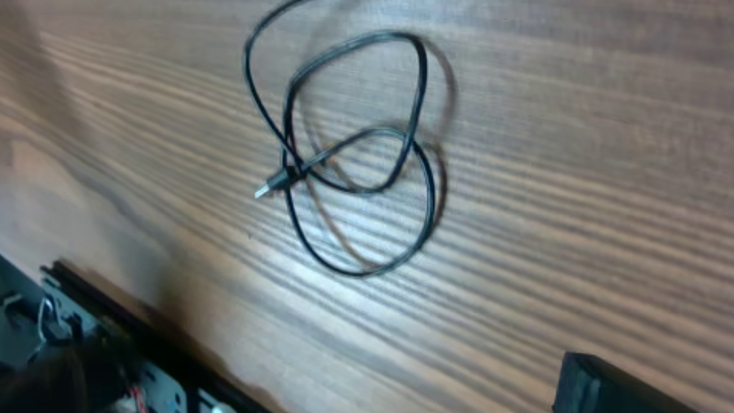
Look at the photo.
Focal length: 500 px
### So how far away from us is pixel 595,132 in this picture? Round it. Tell me briefly.
Its depth is about 0.19 meters.

### Give me the range from the camera to pixel 82,66. Round it. Tell me briefly.
Maybe 0.36 meters.

### Give an estimate of the distance between pixel 246,198 and pixel 209,33. Round it. Tell me briefly.
Best guess: 0.10 meters.

### Is the distance from the camera to pixel 447,17 greater than the distance to pixel 277,226? Write 1 for yes and 0 for no.
0

### How far away does pixel 189,56 sit from the point where this was shot? Round it. Tell me briefly.
It's roughly 0.29 meters from the lens.

### What's the camera depth reading for pixel 209,33? Round it. Tell me briefly.
Somewhere near 0.28 meters.

### From the camera, how far is pixel 246,198? Round it. Tell me briefly.
Depth: 0.30 meters.

